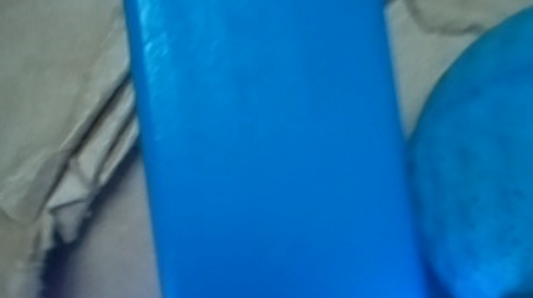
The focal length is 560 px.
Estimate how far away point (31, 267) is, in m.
0.076
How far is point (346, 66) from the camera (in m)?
0.059
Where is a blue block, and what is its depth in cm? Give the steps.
Position in the image: (289, 267)
Edges: (152, 210), (404, 174)
Span in the image = sqrt((404 - 152)^2 + (210 - 174)^2) = 255 px
Physical span ≈ 2.7 cm
Depth = focal length * physical span / span in the image = 560 * 2.7 / 255 = 5.9 cm
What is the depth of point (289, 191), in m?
0.058
